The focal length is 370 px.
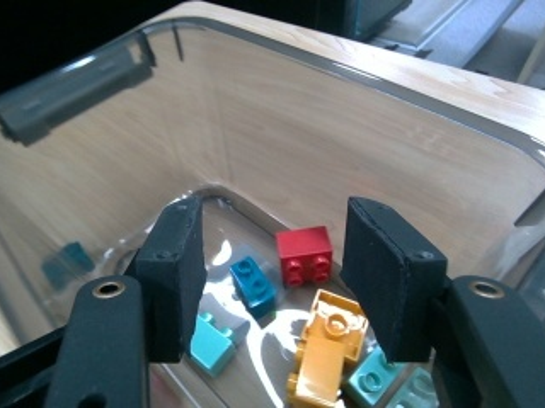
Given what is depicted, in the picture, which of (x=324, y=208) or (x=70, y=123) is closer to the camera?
(x=70, y=123)

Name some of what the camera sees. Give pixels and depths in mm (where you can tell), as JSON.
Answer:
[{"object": "clear container", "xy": [430, 145]}, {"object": "teal brick", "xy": [252, 286], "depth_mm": 219}]

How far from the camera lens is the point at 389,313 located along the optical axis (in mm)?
80

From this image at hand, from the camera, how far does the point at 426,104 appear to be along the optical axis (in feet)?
0.515

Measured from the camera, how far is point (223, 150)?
0.913 feet

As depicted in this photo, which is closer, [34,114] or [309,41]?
[34,114]

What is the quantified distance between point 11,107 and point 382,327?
0.666 ft

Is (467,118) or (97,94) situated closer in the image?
(467,118)

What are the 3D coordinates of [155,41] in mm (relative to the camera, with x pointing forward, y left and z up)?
(222, 72, 100)

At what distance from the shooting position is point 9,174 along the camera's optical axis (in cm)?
18.7

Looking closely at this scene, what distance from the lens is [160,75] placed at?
0.773 ft

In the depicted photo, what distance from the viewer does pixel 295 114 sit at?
0.693 ft

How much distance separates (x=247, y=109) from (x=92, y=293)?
7.38 inches

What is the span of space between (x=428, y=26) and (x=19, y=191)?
1999mm

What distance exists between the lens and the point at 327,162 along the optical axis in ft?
0.714

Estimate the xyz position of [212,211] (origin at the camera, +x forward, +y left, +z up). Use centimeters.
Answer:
(28.4, 4.7, -0.6)

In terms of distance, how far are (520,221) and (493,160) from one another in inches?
1.03

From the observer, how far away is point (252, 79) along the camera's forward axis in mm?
216
